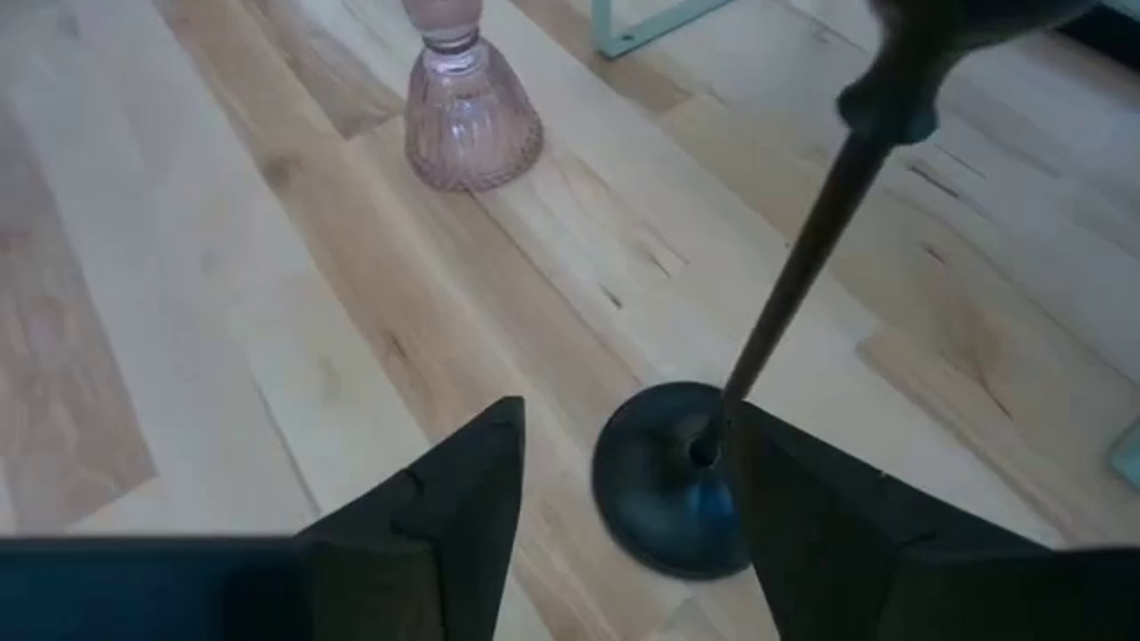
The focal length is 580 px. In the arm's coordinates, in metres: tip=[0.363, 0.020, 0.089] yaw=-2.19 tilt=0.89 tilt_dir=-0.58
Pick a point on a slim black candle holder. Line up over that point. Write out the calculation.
Slim black candle holder: at (686, 479)
Spot straight below the gripper: (619, 528)
Offset right in the picture ≈ 0.023 m
Offset up in the picture ≈ 0.014 m
Picture right, in the arm's axes = (cos(yaw), sin(yaw)) = (cos(-2.19), sin(-2.19)) = (-0.580, -0.814)
Picture up, in the arm's axes = (-sin(yaw), cos(yaw)) = (0.814, -0.580)
Move = offset right × picture right + offset up × picture up = 0.023 × (-0.580, -0.814) + 0.014 × (0.814, -0.580) = (-0.002, -0.027) m
New position = tip + move = (0.363, 0.020) + (-0.002, -0.027) = (0.361, -0.007) m
Length of the move = √((-0.002)² + (-0.027)²) = 0.027 m
Lined up before moving (within 0.02 m)? 0.027 ≥ 0.02, so no
